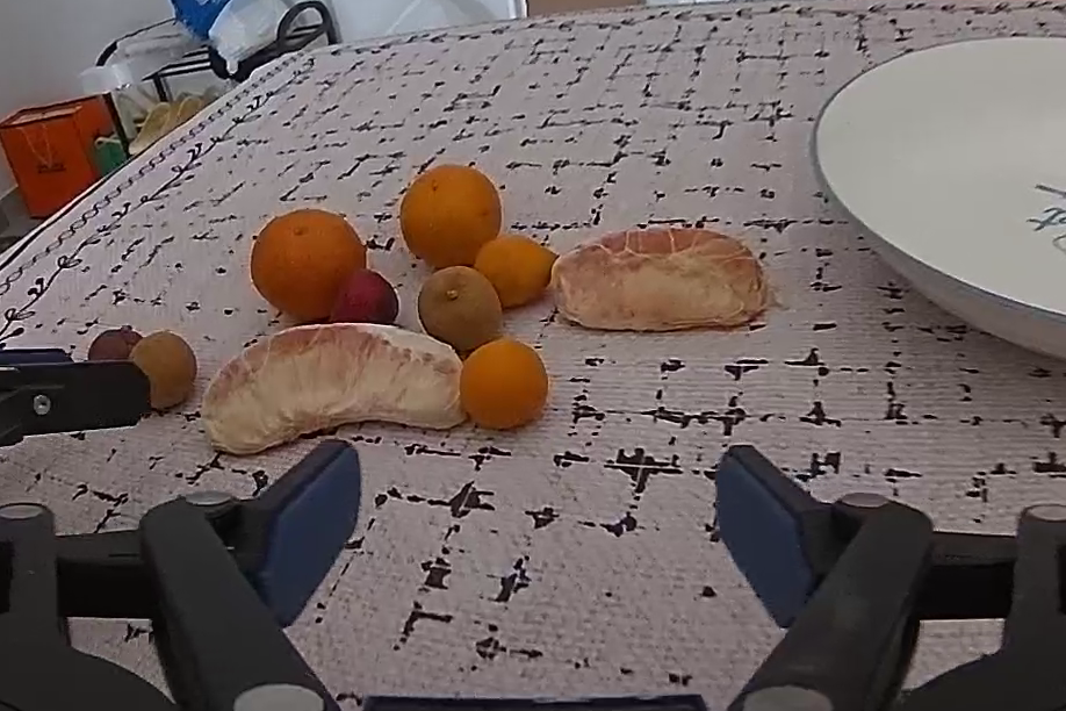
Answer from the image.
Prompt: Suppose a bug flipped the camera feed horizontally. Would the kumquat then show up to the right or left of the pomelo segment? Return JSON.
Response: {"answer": "left"}

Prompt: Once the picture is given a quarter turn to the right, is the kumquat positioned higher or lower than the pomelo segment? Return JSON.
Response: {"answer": "lower"}

